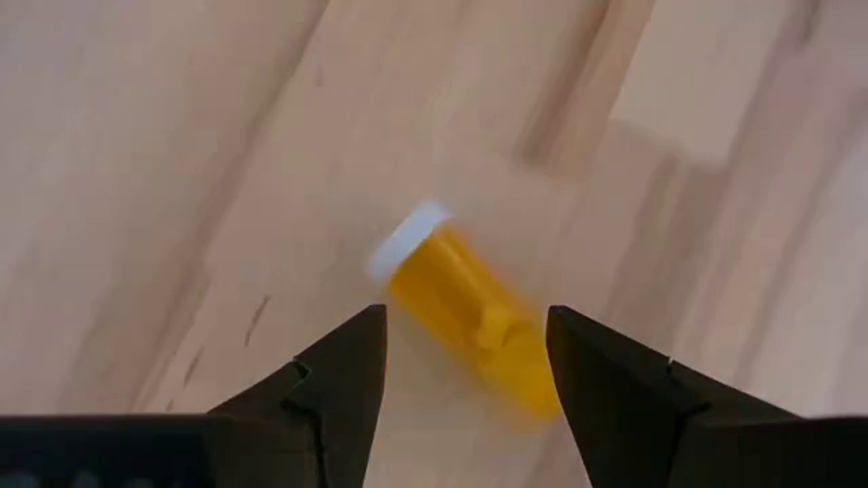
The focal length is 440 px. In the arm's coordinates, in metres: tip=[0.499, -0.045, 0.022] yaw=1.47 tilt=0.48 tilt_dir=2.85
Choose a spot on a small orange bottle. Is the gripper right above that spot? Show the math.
Small orange bottle: pixel (444, 285)
Spot straight below the gripper: (465, 319)
Error right in the picture ≈ -0.006 m
Error up in the picture ≈ 0.008 m
Picture right, in the arm's axes = (cos(yaw), sin(yaw)) = (cos(1.47), sin(1.47)) = (0.101, 0.995)
Picture up, in the arm's axes = (-sin(yaw), cos(yaw)) = (-0.995, 0.101)
Move = error right * picture right + error up * picture up = -0.006 * (0.101, 0.995) + 0.008 * (-0.995, 0.101) = (-0.009, -0.005) m
Target = tip + move = (0.499, -0.045) + (-0.009, -0.005) = (0.490, -0.050) m
Distance to move = sqrt((-0.009)^2 + (-0.005)^2) = 0.010 m
Lined up (within 0.02 m)? 0.010 < 0.02, so yes
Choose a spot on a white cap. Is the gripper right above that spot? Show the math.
White cap: pixel (429, 216)
Spot straight below the gripper: (465, 319)
Error right in the picture ≈ -0.009 m
Error up in the picture ≈ 0.029 m
Picture right, in the arm's axes = (cos(yaw), sin(yaw)) = (cos(1.47), sin(1.47)) = (0.101, 0.995)
Picture up, in the arm's axes = (-sin(yaw), cos(yaw)) = (-0.995, 0.101)
Move = error right * picture right + error up * picture up = -0.009 * (0.101, 0.995) + 0.029 * (-0.995, 0.101) = (-0.030, -0.006) m
Target = tip + move = (0.499, -0.045) + (-0.030, -0.006) = (0.469, -0.051) m
Distance to move = sqrt((-0.030)^2 + (-0.006)^2) = 0.031 m
Lined up (within 0.02 m)? 0.031 >= 0.02, so no
